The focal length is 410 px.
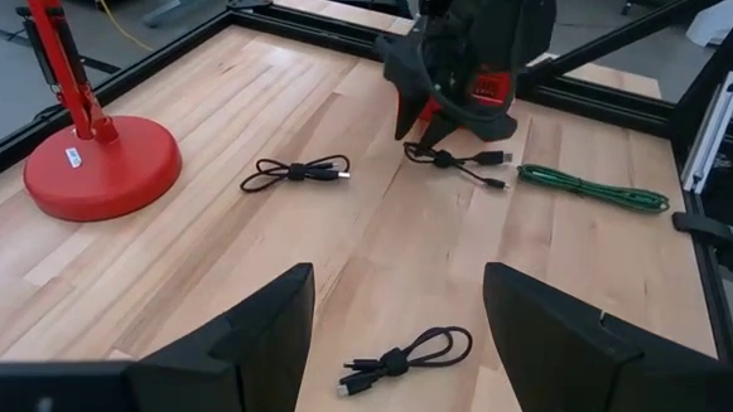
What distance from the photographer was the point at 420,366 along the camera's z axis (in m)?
0.327

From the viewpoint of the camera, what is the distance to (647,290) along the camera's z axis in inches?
15.70

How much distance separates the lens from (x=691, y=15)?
478 mm

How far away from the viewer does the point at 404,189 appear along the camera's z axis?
471mm

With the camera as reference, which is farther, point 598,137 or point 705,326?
point 598,137

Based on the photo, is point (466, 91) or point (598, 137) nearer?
point (466, 91)

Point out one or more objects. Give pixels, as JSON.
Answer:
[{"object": "black USB cable", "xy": [443, 159]}]

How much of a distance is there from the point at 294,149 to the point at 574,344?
0.462 m

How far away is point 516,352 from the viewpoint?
0.088m

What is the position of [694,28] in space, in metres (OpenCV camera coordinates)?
(2.331, -1.264, 2.908)

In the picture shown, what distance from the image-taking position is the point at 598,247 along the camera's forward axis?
0.433 m

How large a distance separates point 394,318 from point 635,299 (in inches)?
9.35

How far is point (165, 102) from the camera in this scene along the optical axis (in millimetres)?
550

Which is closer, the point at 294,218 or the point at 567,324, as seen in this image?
the point at 567,324

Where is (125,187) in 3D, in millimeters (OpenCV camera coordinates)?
(-242, -19, 407)

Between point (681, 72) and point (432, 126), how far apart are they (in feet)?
9.771

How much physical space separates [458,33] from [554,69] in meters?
0.282

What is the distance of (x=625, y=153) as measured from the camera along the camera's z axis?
55.3 centimetres
